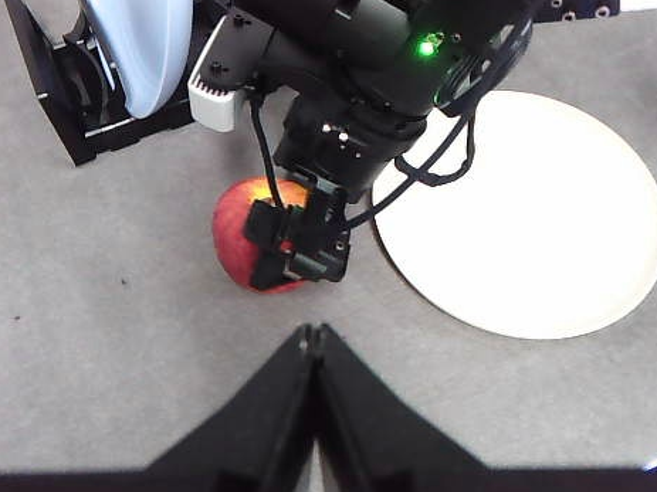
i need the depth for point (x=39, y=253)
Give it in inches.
~18.3 inches.
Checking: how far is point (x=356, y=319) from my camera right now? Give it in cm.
~44.3 centimetres.
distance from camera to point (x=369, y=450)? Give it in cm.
~8.3 centimetres.
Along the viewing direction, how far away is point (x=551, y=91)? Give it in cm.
~53.3 centimetres.
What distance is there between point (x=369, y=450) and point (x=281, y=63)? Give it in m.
~0.243 metres.
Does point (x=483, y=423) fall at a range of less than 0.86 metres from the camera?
Yes.
